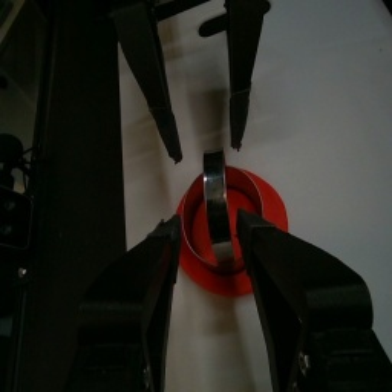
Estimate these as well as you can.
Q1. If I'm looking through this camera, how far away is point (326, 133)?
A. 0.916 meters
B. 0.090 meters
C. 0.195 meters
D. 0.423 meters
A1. C

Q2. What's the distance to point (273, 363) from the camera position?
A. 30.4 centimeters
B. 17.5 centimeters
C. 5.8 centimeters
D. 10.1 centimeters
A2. D

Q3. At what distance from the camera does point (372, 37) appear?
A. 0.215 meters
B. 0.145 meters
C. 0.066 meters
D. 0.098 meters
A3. A

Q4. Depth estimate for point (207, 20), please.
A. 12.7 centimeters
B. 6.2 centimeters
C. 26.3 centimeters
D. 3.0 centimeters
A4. C

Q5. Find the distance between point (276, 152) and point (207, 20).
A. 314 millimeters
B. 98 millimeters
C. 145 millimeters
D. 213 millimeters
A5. C

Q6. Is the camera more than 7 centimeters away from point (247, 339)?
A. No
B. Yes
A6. B

